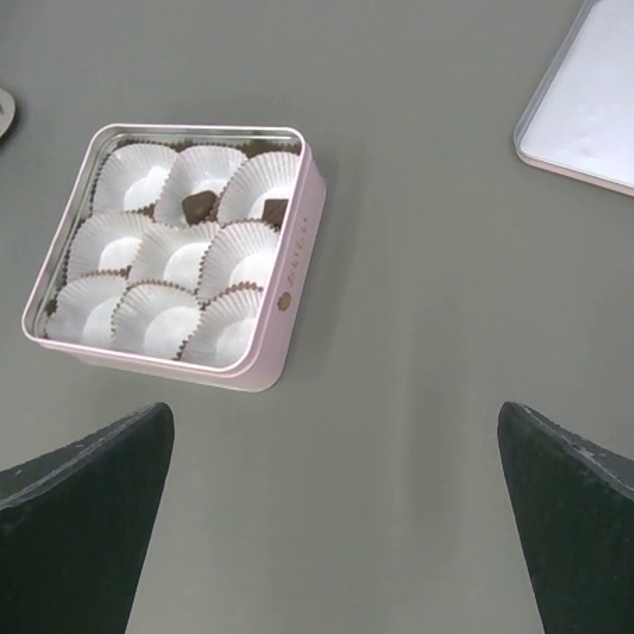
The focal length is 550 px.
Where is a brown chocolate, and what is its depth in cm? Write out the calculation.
Pixel: (200, 203)
Edges: (183, 213), (216, 200)
Size in pixels = √((216 − 183)² + (213 − 200)²) = 35 px
Physical size ≈ 2.8 cm
Depth = focal length × physical size / size in pixels = 550 × 2.8 / 35 = 44.0 cm
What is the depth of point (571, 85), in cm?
40.3
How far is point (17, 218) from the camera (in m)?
0.49
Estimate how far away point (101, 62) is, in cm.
53.6
